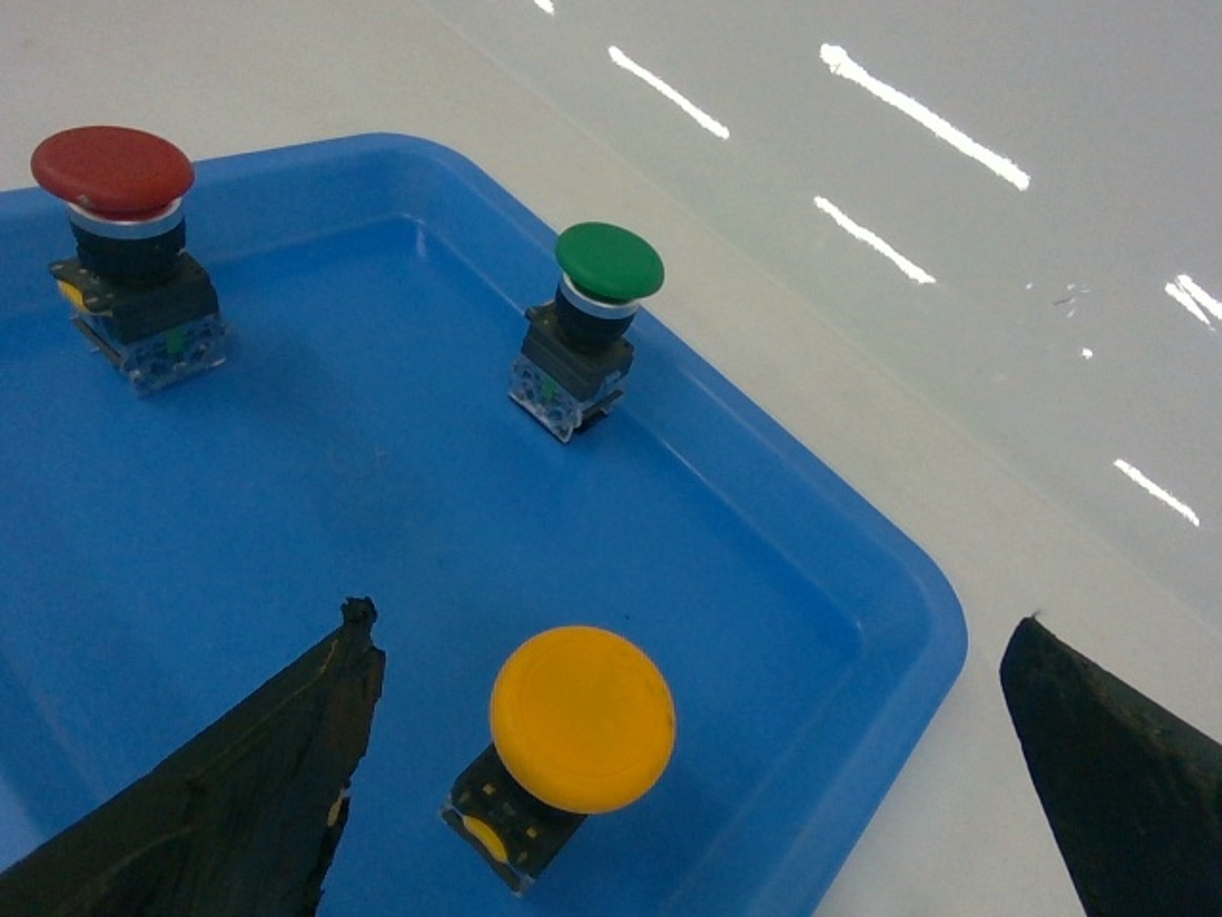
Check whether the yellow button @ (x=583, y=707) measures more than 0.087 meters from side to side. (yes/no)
no
